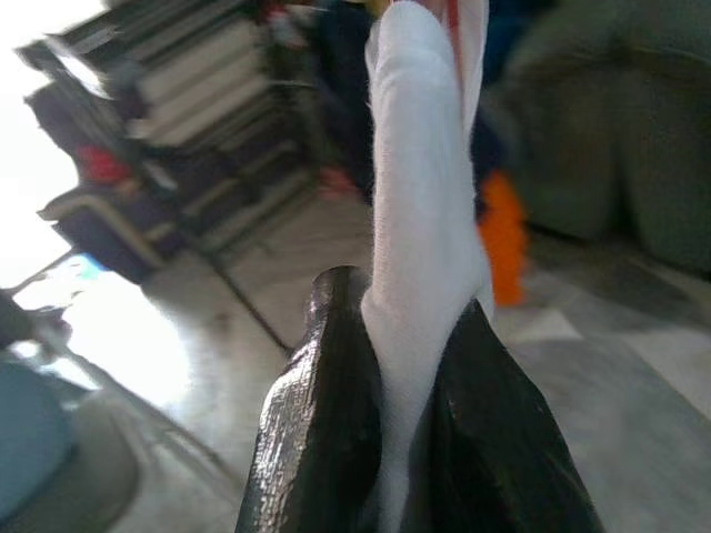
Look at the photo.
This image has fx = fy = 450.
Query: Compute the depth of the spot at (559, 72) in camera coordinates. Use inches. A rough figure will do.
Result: The camera is 33in from the spot at (559, 72).
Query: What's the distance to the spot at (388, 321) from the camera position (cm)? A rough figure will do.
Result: The spot at (388, 321) sits about 6cm away.
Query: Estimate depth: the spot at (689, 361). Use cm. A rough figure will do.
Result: Estimated at 82cm.
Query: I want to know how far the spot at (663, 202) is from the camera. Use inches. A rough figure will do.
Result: Roughly 33in.
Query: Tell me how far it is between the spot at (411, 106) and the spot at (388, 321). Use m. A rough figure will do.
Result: I'd say 0.04m.
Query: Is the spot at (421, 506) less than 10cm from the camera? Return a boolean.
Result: True
